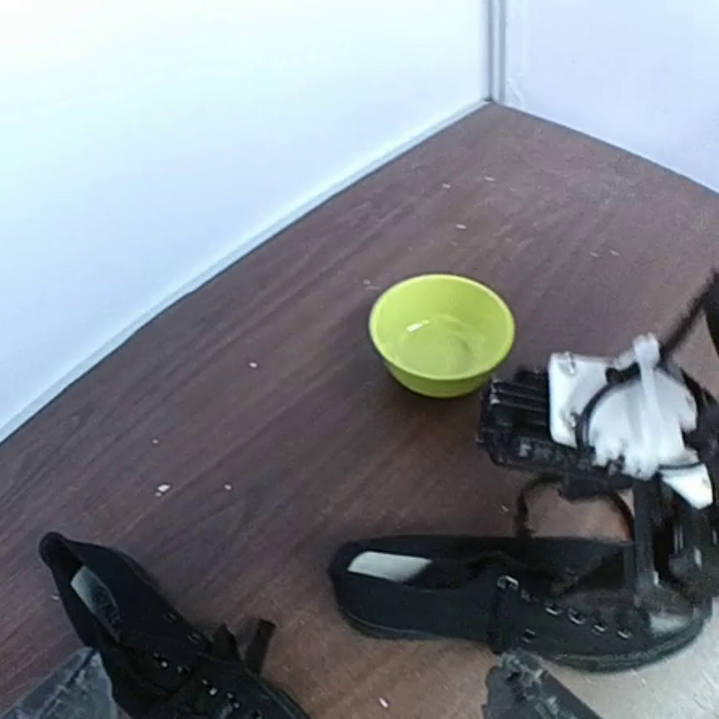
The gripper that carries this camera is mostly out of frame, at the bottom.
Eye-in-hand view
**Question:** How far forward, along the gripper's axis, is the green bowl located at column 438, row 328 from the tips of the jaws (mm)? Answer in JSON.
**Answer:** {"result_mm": 382}

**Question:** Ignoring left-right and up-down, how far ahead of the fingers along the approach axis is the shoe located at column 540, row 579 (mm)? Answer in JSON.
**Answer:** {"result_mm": 153}

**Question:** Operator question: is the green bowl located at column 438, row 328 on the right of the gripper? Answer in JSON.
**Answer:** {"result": true}

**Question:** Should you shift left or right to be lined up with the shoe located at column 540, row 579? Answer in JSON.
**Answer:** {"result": "right"}

